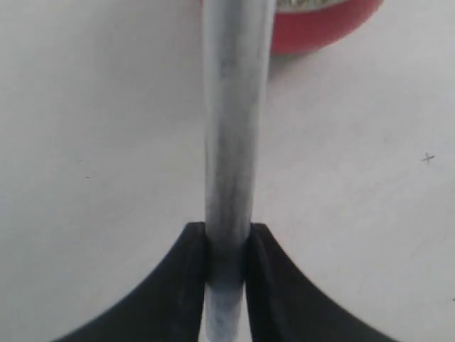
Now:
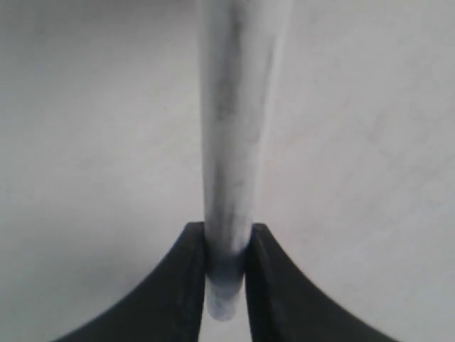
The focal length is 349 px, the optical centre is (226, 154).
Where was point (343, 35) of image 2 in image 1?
[316, 112]
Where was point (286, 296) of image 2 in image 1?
on the gripper
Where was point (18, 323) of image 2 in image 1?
[72, 292]
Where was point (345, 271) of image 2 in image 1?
[316, 260]
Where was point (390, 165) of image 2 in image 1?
[342, 186]
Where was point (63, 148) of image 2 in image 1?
[149, 158]
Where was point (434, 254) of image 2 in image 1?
[372, 250]
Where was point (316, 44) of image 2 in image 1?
[301, 114]
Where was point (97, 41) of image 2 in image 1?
[185, 101]
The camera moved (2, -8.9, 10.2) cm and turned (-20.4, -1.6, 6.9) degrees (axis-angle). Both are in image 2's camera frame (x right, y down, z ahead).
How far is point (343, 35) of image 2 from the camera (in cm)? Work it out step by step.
Same point in image 1: (316, 112)
Lens distortion: small
Corrected for the turn = (316, 112) rotated by (20.4, 1.6, -6.9) degrees = (324, -40)
Disparity in y = -40 - 35 = -75 px
Pixels from centre = -40 - 154 = -194 px
Depth = (focal length * move down - pixels from centre * move ahead) / disparity = (349 * (-8.9) - (-194) * 10.2) / (-75) = (-3106.1 - (-1978.8)) / (-75) = -1127.3 / (-75) = 15.0 cm
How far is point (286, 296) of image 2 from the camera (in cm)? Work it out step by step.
Same point in image 1: it moves with the camera, so can't triangulate
Depth ~ 7.5 cm
